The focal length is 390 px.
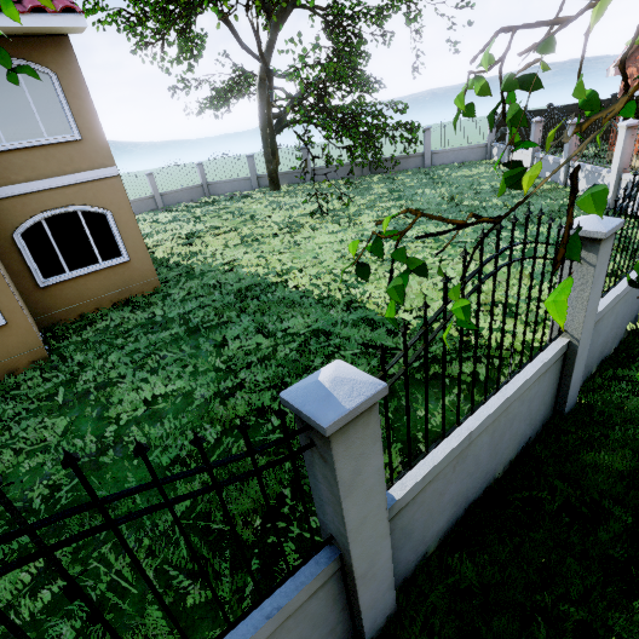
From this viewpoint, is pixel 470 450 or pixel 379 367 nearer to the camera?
pixel 470 450

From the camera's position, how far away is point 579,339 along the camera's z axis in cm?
452

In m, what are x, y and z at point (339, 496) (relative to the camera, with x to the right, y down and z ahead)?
(0.12, 1.08, 2.31)

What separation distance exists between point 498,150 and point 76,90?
2101 centimetres

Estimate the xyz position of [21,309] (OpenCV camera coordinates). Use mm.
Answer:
(-6007, -200, 7804)

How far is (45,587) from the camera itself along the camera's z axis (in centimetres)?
367

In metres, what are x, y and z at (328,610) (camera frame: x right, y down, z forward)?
(0.07, 2.20, 2.83)

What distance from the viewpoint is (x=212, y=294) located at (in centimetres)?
1032

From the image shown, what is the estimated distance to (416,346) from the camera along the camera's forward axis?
6.80 m

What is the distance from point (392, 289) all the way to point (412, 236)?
11546 mm

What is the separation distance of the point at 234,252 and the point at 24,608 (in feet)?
36.9

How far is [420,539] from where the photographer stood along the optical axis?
353cm

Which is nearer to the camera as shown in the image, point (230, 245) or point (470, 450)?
point (470, 450)

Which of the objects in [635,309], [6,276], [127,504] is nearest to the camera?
[127,504]

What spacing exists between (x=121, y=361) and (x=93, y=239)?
422cm

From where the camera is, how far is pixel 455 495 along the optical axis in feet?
12.4

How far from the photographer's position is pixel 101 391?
6.99 metres

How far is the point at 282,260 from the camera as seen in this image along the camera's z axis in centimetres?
1231

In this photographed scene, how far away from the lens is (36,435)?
19.5ft

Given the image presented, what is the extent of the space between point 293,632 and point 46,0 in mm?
4015

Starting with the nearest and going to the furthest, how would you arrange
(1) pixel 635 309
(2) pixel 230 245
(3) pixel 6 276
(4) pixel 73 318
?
(1) pixel 635 309
(3) pixel 6 276
(4) pixel 73 318
(2) pixel 230 245

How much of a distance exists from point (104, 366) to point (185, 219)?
47.4 feet

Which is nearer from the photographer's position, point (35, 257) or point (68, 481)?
point (68, 481)
